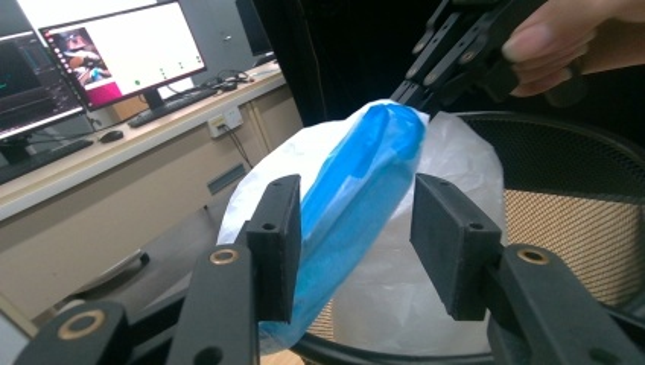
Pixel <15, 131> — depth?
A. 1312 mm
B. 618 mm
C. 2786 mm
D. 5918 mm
A
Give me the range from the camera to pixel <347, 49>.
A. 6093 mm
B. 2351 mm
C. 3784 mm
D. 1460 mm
D
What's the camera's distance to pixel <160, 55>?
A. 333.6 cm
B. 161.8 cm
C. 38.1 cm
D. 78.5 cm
B
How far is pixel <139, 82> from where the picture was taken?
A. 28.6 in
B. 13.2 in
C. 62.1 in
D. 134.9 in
C
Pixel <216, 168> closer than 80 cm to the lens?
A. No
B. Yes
A
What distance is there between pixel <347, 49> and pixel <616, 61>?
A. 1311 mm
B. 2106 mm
A
